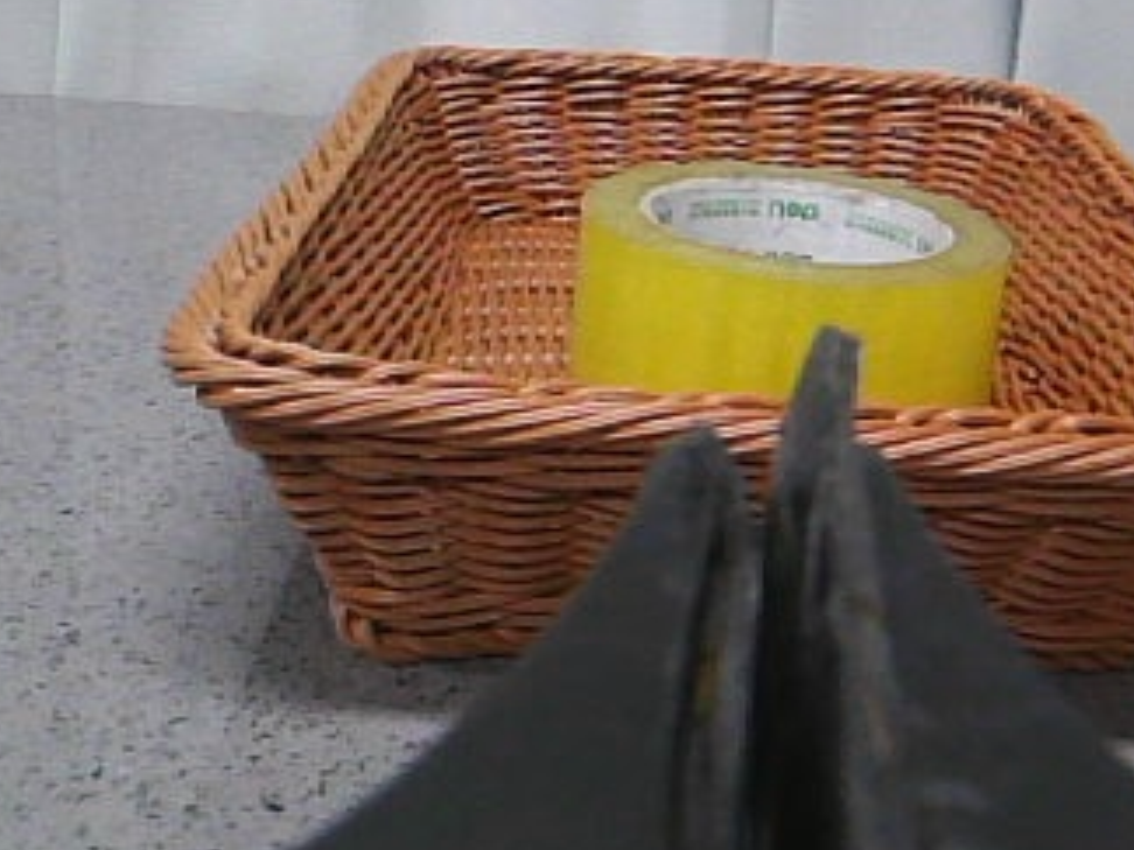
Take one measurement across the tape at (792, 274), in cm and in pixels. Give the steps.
True size ≈ 10.5 cm
Edge pixels: (578, 270), (1004, 296)
Size in the image = √((1004 − 578)² + (296 − 270)²) = 427 px
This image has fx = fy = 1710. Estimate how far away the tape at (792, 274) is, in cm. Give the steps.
Depth = focal length × true size / size in the image = 1710 × 10.5 / 427 = 42.0 cm
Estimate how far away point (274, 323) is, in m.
0.354
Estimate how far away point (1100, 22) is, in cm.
79.6
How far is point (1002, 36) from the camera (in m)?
0.800
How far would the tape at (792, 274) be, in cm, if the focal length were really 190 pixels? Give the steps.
Depth = focal length × true size / size in the image = 190 × 10.5 / 427 = 4.7 cm
